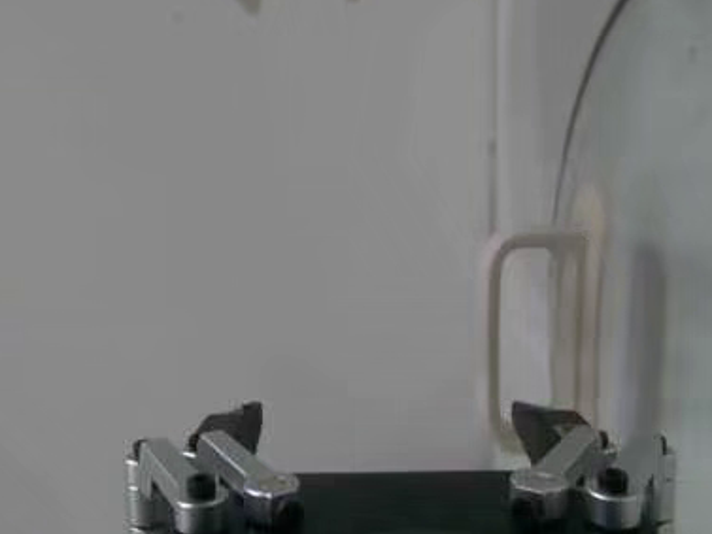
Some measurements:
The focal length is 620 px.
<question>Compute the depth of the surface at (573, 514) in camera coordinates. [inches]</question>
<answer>Estimated at 6.1 in.</answer>
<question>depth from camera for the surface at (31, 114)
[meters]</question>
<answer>Roughly 0.622 m.</answer>
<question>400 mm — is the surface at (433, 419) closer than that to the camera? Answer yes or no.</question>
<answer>No.</answer>
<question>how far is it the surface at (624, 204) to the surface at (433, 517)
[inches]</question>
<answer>Somewhere around 7.1 in.</answer>
